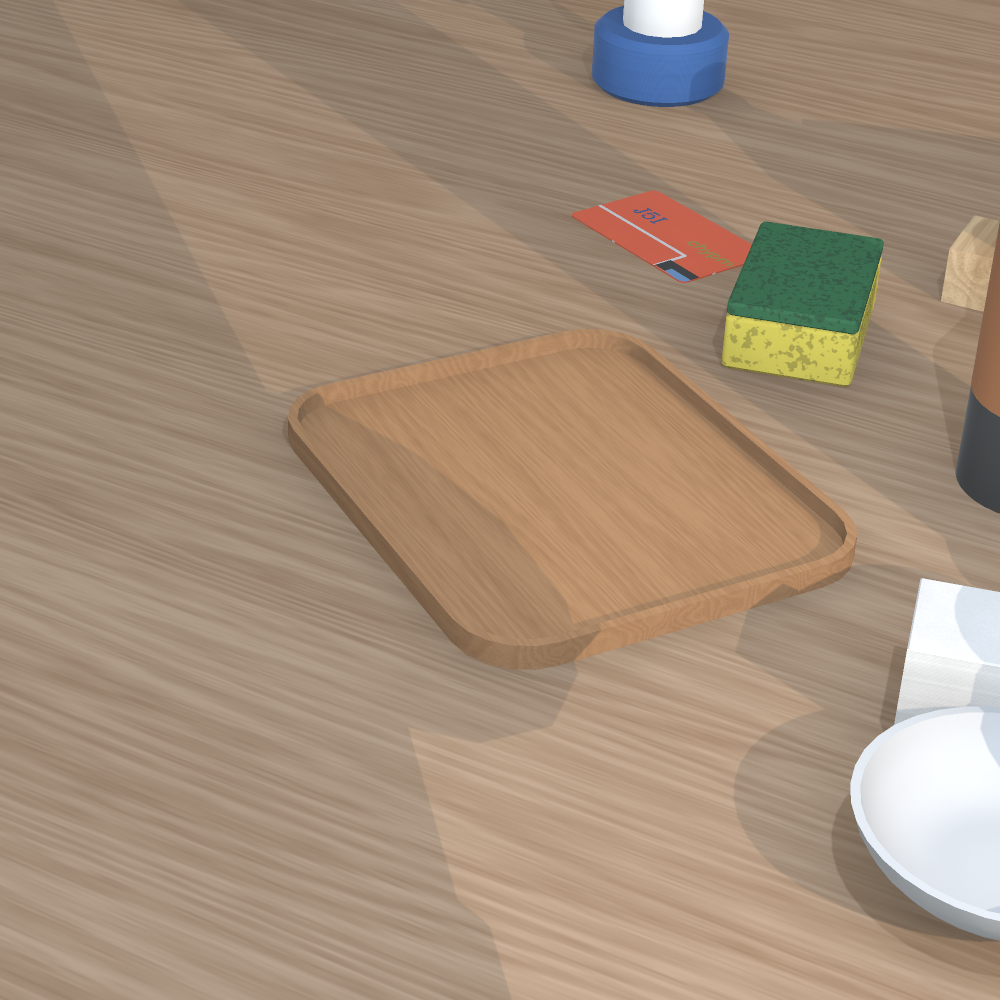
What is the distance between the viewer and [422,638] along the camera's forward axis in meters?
0.734

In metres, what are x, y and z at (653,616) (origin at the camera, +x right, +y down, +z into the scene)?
(0.053, 0.040, 0.734)

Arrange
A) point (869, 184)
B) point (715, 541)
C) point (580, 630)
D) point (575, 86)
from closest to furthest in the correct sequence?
1. point (580, 630)
2. point (715, 541)
3. point (869, 184)
4. point (575, 86)

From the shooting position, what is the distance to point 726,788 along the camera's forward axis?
2.208 ft

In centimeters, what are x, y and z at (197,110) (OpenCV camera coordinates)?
(-16.0, -20.6, 112.0)

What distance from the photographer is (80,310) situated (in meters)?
0.928

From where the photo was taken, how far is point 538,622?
0.739m

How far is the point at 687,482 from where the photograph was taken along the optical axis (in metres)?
0.820

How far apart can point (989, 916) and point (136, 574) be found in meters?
0.329

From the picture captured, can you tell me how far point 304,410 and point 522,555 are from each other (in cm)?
12.8

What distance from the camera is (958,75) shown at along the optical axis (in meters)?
1.201

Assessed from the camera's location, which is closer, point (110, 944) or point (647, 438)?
point (110, 944)

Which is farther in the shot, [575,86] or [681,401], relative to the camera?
[575,86]

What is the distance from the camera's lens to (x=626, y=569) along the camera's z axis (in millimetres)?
769

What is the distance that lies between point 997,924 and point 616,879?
0.113 m

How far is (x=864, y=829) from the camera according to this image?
2.031 ft

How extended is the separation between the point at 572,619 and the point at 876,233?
36.3cm
